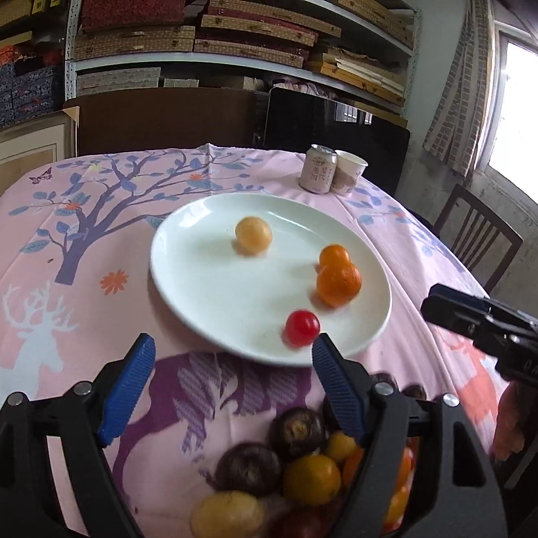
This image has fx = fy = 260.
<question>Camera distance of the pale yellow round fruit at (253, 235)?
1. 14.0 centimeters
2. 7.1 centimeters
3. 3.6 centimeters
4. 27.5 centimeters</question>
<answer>4</answer>
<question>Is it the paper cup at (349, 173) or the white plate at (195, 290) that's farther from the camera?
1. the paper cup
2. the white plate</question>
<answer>1</answer>
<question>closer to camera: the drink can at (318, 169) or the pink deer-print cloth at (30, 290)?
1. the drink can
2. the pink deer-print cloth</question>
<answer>2</answer>
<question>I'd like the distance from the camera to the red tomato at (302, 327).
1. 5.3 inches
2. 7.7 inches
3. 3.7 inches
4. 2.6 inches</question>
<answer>2</answer>
